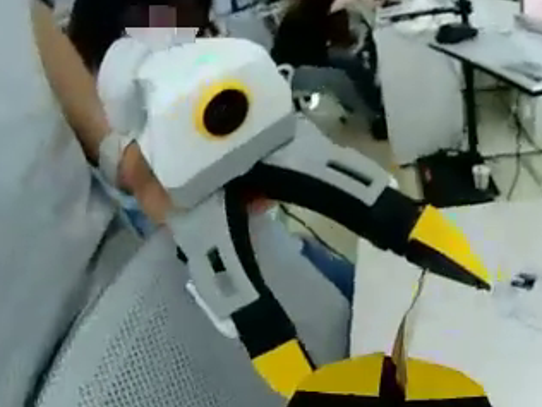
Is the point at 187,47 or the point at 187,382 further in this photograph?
the point at 187,382

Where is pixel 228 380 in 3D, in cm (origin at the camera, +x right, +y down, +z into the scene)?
(-3.4, 11.4, 21.9)

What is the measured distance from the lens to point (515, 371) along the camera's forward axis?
0.677 feet

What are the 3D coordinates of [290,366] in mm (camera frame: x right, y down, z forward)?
(5, 68, 142)

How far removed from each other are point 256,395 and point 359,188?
0.524ft

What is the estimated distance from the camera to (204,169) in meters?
0.16

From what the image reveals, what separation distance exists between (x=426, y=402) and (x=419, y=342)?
0.22 metres

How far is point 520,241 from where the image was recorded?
0.31 m

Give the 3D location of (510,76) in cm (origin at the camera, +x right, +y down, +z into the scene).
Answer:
(30.8, -17.3, 38.4)

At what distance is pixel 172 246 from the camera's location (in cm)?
23.6

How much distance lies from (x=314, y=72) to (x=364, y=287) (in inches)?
76.16

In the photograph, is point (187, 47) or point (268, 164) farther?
point (268, 164)

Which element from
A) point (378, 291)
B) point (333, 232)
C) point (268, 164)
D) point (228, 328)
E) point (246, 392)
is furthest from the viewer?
point (333, 232)

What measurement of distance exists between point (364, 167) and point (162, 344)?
0.515ft

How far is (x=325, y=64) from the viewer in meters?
2.09

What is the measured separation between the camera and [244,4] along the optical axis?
4.71 m

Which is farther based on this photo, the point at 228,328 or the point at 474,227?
the point at 474,227

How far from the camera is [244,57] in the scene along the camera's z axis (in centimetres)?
14.2

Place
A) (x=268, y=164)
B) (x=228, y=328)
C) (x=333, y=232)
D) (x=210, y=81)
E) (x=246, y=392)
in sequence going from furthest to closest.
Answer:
(x=333, y=232) → (x=246, y=392) → (x=268, y=164) → (x=228, y=328) → (x=210, y=81)

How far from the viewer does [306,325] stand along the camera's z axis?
28.4cm

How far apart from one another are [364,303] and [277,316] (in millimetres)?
194

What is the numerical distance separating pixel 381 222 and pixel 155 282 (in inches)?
5.64

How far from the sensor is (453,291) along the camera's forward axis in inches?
11.50
